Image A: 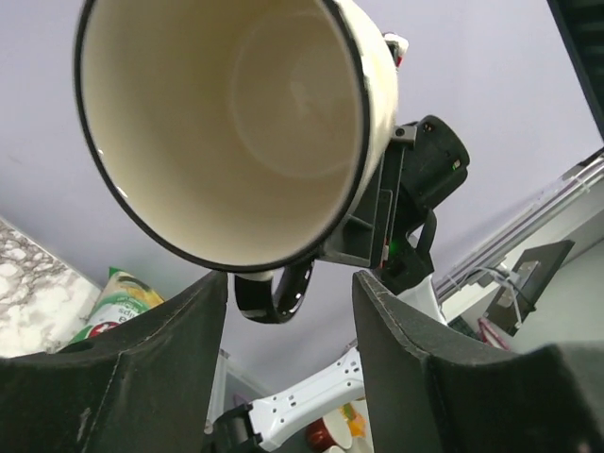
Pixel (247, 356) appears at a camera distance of 87.8 cm.
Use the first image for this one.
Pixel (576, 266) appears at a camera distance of 275.3 cm.
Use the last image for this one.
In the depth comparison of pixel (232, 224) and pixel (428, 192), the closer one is pixel (232, 224).
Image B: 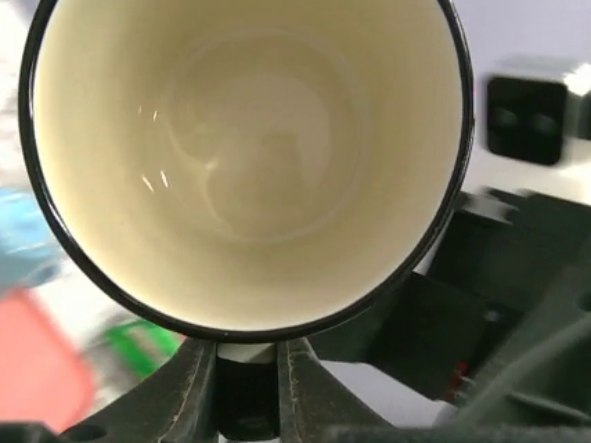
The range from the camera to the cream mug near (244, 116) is 14.9 cm.
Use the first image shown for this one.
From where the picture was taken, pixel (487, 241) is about 81.2 cm away.
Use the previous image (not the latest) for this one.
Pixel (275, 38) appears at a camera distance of 15.4 cm.
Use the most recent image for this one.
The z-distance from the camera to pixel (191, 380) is 9.5 cm.
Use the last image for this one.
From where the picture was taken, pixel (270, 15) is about 13.6 cm away.
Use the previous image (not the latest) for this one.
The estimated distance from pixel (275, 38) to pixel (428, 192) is 19.9 cm.
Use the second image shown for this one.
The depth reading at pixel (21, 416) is 45.1 cm.
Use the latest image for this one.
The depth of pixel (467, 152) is 11.3 cm.
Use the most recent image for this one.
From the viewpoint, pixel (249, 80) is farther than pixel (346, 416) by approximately 6.7 cm.
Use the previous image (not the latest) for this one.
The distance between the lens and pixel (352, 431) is 92.3 cm.
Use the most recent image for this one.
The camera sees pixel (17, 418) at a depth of 44.6 cm.
